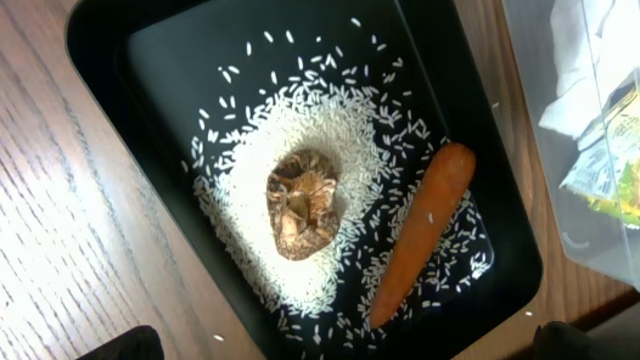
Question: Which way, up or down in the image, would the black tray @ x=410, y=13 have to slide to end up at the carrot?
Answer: Down

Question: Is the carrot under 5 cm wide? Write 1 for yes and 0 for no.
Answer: 1

